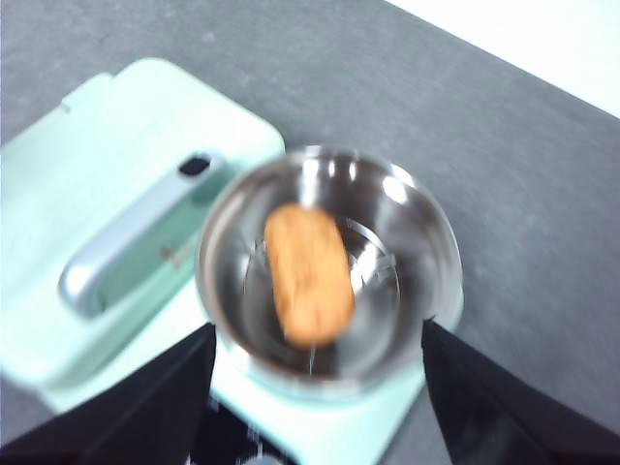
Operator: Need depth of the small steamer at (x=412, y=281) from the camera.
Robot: 30.0 centimetres.
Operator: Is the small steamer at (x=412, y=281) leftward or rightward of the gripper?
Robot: Right.
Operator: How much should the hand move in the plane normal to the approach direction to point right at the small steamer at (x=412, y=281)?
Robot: 6.4 centimetres to the right and 6.9 centimetres down.
